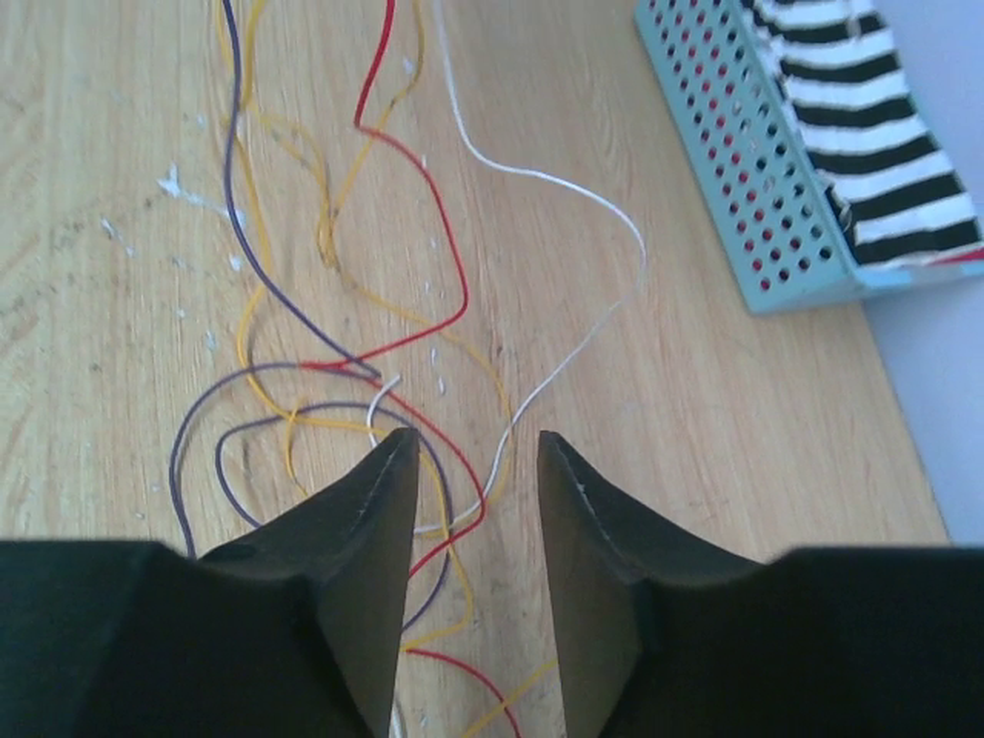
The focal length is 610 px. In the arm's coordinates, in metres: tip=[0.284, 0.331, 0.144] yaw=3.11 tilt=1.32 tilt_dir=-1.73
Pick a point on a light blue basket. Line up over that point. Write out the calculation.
Light blue basket: pixel (784, 245)
Going straight down, the gripper lands at: (350, 528)
Offset right in the image: about 0.256 m
Offset up in the image: about 0.192 m
Image right, in the arm's axes = (cos(yaw), sin(yaw)) = (cos(3.11), sin(3.11)) = (-1.000, 0.032)
Image up, in the arm's axes = (-sin(yaw), cos(yaw)) = (-0.032, -1.000)
Move = offset right * image right + offset up * image up = 0.256 * (-1.000, 0.032) + 0.192 * (-0.032, -1.000) = (-0.262, -0.184) m
Goal = tip + move = (0.284, 0.331) + (-0.262, -0.184) = (0.022, 0.147) m
Distance to move = sqrt((-0.262)^2 + (-0.184)^2) = 0.320 m
Lined up to begin with (within 0.02 m)? 0.320 >= 0.02, so no
